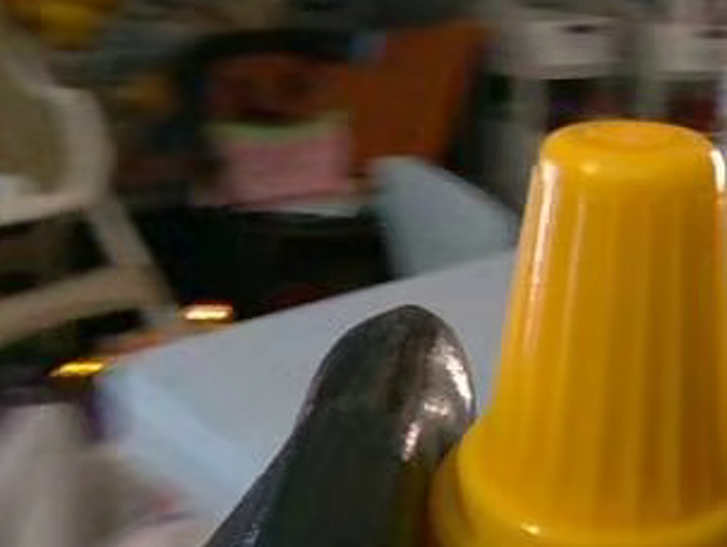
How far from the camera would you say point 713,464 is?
0.210 ft

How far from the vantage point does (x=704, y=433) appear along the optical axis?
6.4 centimetres

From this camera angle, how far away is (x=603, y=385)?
63mm

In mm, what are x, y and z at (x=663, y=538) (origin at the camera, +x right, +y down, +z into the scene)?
(20, 18, 62)

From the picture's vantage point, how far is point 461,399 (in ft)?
0.279

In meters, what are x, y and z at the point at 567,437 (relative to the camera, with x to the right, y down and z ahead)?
(0.014, 0.011, 0.064)

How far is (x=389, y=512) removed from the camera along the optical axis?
6.6 cm

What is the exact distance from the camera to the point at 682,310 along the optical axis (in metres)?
0.063

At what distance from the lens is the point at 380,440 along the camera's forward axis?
7.2cm

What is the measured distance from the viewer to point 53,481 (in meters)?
1.092

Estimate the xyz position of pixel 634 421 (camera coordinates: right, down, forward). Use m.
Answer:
(0.018, 0.010, 0.062)

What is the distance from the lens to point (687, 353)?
2.47 inches

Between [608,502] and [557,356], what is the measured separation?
0.010m
